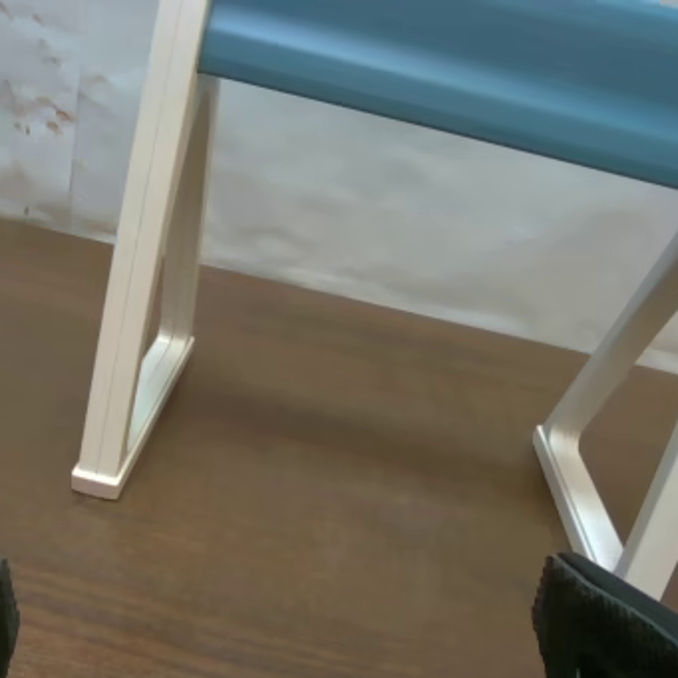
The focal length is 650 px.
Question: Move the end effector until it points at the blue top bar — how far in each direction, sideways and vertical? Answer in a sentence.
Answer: It needs 15.5 cm to the right and 4.5 cm up.

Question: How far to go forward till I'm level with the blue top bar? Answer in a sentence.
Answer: I'd say 22.0 cm.

